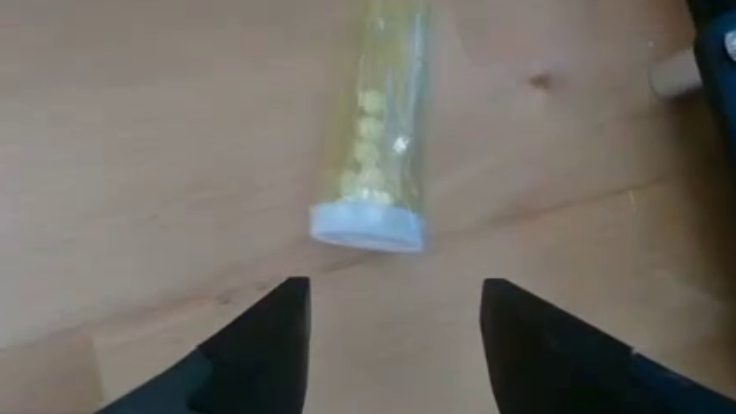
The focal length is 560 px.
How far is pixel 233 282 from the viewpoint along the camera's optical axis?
0.447 ft

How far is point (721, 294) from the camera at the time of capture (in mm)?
164

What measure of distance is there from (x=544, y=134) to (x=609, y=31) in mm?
39

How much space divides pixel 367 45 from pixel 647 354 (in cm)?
11.5

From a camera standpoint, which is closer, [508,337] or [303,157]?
[508,337]

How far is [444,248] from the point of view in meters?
0.148

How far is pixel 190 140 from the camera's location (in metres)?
0.137

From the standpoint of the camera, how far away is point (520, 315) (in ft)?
0.303

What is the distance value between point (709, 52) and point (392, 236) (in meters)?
0.096

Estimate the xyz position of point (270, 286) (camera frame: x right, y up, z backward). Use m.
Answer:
(-0.024, -0.019, -0.138)

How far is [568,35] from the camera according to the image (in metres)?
0.162

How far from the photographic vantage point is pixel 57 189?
13.0cm

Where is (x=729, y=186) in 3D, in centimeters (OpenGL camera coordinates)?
(10.8, 0.6, -16.9)

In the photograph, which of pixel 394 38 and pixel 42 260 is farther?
pixel 394 38

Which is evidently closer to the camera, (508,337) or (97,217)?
(508,337)

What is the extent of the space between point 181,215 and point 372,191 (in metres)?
0.047

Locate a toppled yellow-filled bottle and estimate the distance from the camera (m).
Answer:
[377,121], 0.148 m

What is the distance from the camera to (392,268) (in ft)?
0.476
